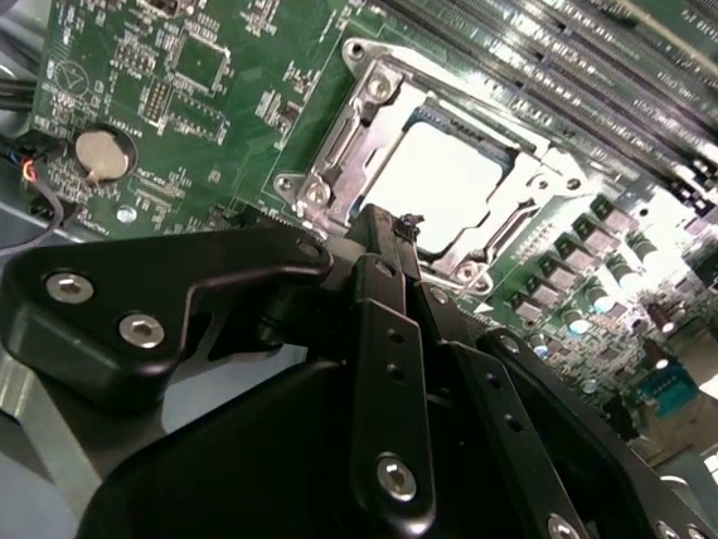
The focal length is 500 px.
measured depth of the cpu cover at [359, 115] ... 17 cm
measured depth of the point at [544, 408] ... 10 cm
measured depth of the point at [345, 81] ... 17 cm
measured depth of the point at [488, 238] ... 20 cm
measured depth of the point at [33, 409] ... 7 cm
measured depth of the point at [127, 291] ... 7 cm
